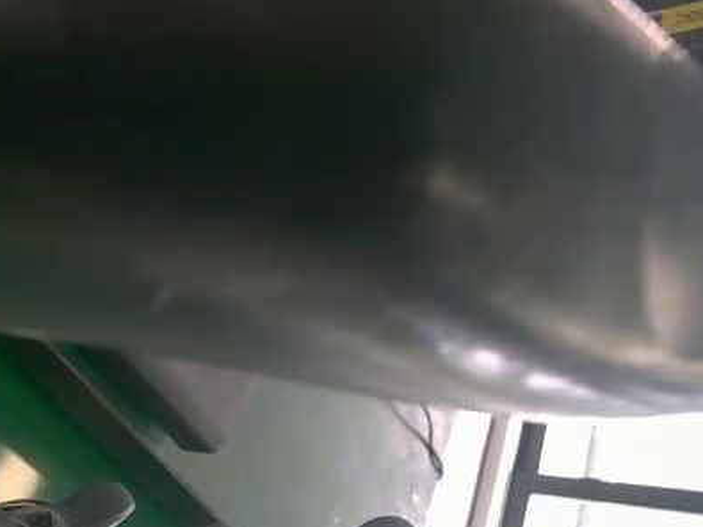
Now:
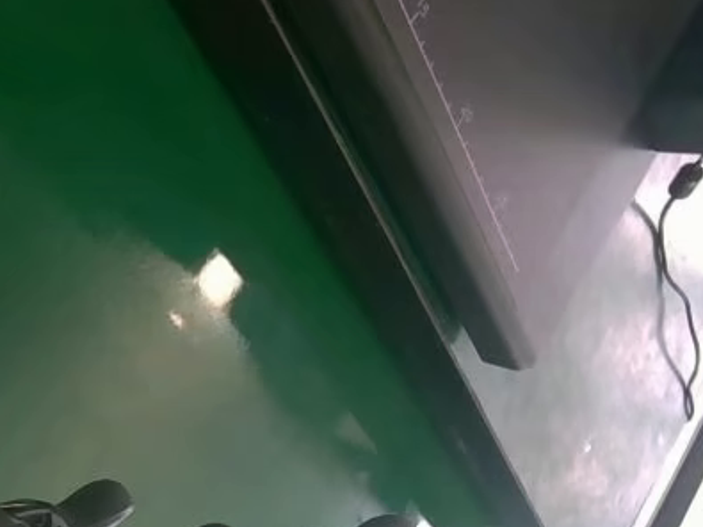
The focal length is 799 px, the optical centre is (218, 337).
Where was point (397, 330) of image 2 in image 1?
[100, 435]
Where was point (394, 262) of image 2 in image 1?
[62, 365]
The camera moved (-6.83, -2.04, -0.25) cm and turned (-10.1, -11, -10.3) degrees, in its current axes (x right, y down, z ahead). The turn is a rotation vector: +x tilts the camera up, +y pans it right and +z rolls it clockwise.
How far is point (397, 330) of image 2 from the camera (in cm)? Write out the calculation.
In image 1: (100, 435)
Lens distortion: small
With the camera's turn undone = (100, 435) rotated by (10.1, 11, 10.3) degrees = (251, 285)
Parallax in x = 251 - 397 = -146 px
Pixels from centre = 251 - 218 = 33 px
Depth = (focal length * move right - pixels from centre * move ahead) / parallax = (799 * (-6.83) - 33 * (-0.25)) / (-146) = (-5457.17 - (-8.25)) / (-146) = -5448.92 / (-146) = 37.3 cm
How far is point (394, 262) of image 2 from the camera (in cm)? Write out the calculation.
In image 1: (62, 365)
Lens distortion: small
With the camera's turn undone = (62, 365) rotated by (10.1, 11, 10.3) degrees = (226, 210)
Parallax in x = 226 - 394 = -168 px
Pixels from centre = 226 - 218 = 8 px
Depth = (focal length * move right - pixels from centre * move ahead) / parallax = (799 * (-6.83) - 8 * (-0.25)) / (-168) = (-5457.17 - (-2)) / (-168) = -5455.17 / (-168) = 32.5 cm
